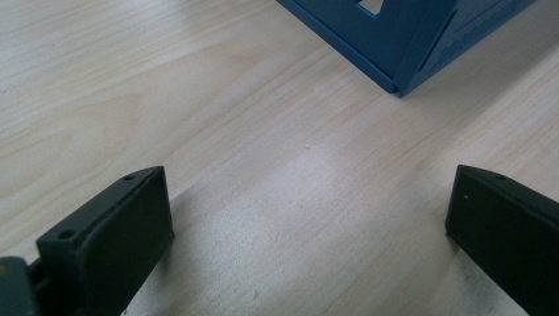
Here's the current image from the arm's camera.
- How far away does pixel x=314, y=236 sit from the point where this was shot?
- Roughly 3.8 in.
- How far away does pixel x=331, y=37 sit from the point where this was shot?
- Roughly 5.2 in.
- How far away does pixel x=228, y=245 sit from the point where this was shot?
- Roughly 3.7 in.
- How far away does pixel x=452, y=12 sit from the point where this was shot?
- Roughly 3.3 in.
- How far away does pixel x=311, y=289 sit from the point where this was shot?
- Roughly 3.5 in.
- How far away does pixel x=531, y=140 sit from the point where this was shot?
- Roughly 4.5 in.
